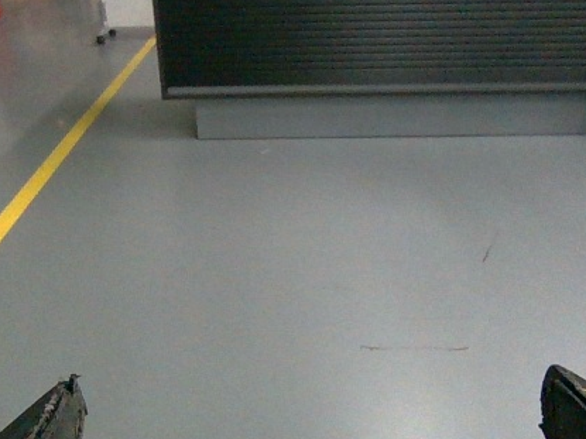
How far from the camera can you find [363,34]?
163.4cm

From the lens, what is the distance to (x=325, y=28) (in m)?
1.622

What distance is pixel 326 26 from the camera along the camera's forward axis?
1.620 m

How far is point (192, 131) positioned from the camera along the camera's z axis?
1920 millimetres

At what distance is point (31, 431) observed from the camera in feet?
0.259

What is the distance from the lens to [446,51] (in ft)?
5.463

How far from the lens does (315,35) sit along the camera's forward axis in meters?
1.629

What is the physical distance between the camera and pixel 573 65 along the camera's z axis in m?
1.705
